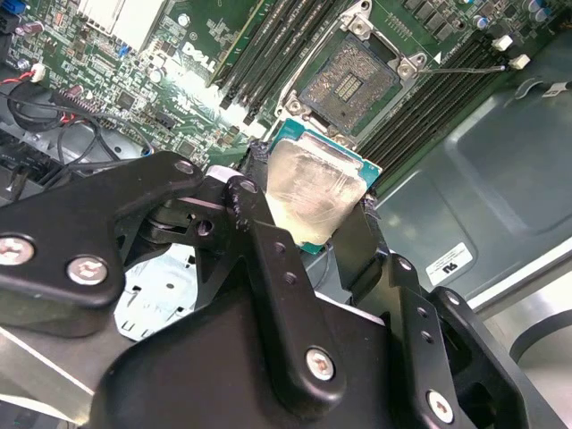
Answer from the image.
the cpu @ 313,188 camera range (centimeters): 14
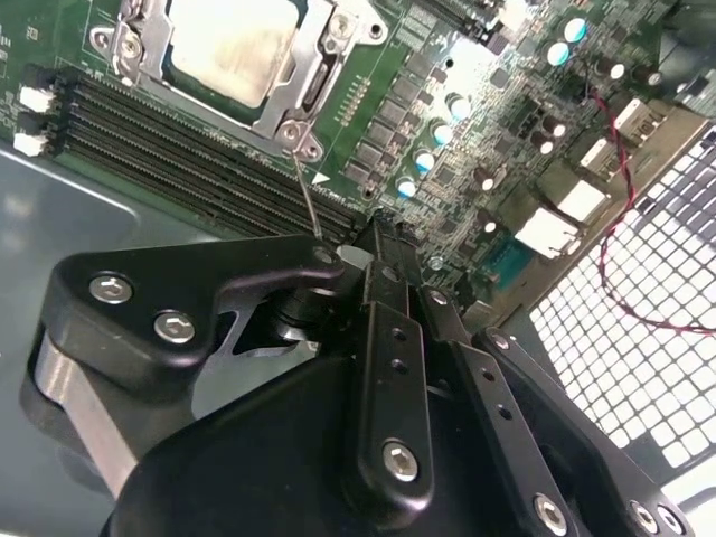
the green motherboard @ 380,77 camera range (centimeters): 18
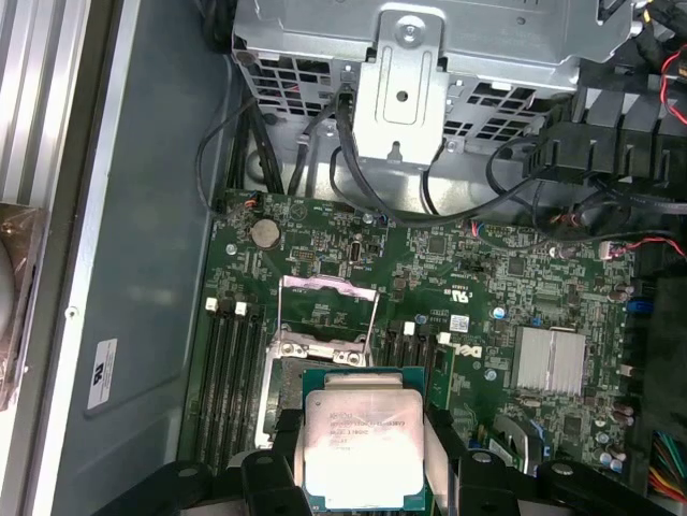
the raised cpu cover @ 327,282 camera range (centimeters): 30
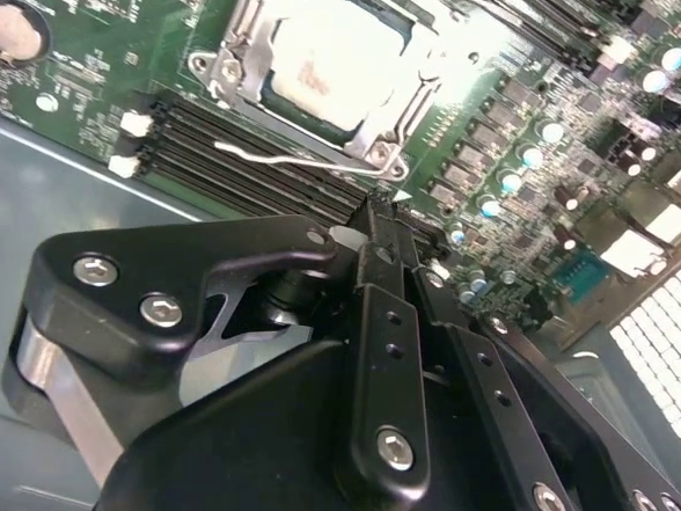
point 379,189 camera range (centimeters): 21
